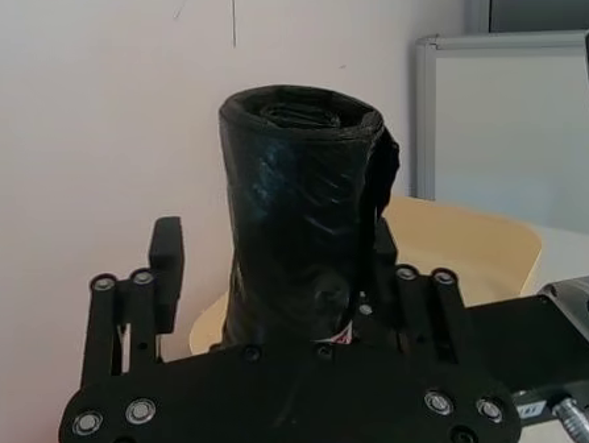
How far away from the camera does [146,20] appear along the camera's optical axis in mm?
428

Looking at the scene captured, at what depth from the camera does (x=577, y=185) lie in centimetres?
93.7

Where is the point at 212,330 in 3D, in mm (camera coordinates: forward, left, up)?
(501, 78, -103)

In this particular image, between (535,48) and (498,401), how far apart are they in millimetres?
911

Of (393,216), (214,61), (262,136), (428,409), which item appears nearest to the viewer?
(428,409)

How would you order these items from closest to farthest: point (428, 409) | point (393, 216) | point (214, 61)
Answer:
point (428, 409) → point (214, 61) → point (393, 216)

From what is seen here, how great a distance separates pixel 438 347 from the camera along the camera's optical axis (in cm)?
14.8

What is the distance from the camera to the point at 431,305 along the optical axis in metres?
0.16

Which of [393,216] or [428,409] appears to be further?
[393,216]

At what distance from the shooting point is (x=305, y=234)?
0.15 m

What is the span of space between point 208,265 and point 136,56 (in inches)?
9.24

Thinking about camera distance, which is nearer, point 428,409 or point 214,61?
point 428,409

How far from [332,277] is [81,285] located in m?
0.34

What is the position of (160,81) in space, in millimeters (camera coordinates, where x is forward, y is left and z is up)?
(456, 122, 127)

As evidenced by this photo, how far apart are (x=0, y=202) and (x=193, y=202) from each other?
190 millimetres

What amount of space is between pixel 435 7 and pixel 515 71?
0.23 metres

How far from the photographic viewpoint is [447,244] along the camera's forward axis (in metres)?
0.65

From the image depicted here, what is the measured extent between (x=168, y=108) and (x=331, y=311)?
1.165ft

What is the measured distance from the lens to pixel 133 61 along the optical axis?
0.43 m

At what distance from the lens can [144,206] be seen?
0.47 metres

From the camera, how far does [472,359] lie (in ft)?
0.47

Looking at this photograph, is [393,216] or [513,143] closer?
[393,216]

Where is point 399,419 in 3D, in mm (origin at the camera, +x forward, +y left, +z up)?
(109, -21, -40)
